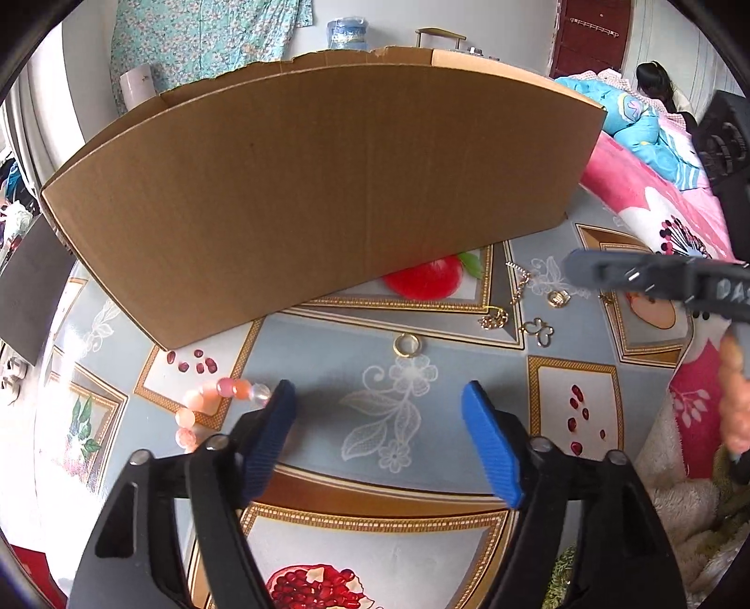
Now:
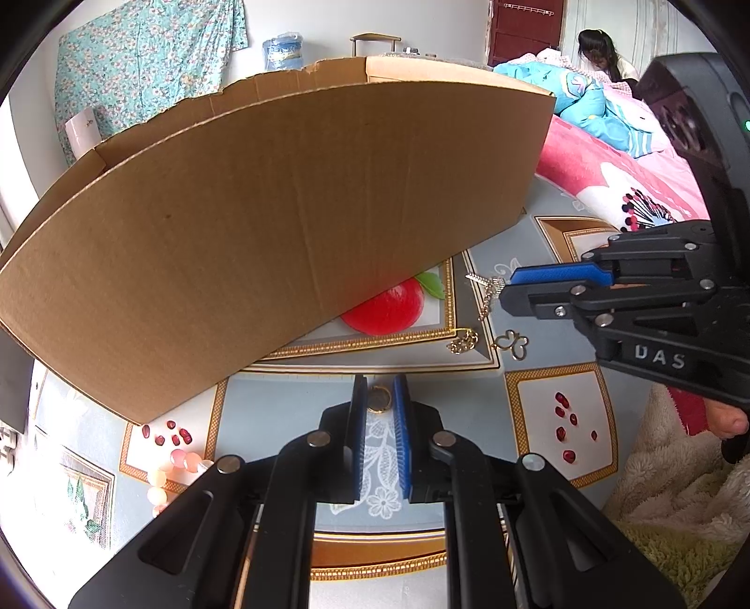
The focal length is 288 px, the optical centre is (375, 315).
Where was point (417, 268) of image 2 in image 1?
[461, 247]
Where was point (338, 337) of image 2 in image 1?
[378, 296]
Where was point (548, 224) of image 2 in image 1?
[586, 232]
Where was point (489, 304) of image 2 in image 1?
[522, 291]
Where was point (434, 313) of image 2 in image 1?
[470, 289]
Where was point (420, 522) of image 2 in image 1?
[424, 481]
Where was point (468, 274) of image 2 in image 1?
[506, 262]
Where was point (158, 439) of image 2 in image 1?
[182, 366]
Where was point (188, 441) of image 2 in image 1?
[212, 371]
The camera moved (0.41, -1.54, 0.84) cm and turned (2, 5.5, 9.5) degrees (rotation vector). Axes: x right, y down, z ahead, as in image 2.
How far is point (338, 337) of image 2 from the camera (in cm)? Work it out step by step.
In image 1: (378, 296)
Lens distortion: small
With the camera's turn undone = (378, 296) rotated by (-2, -5.5, -9.5) degrees = (348, 308)
Disparity in y = 308 - 337 = -29 px
Pixels from centre = 308 - 315 = -7 px
Depth = (focal length × move down - pixels from centre × move ahead) / disparity = (288 × (-1.54) - (-7) × 0.84) / (-29) = (-443.52 - (-5.88)) / (-29) = -437.64 / (-29) = 15.1 cm
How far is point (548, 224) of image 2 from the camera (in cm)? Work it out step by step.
In image 1: (586, 232)
Lens distortion: too large to triangulate
Estimated depth ≈ 20.4 cm
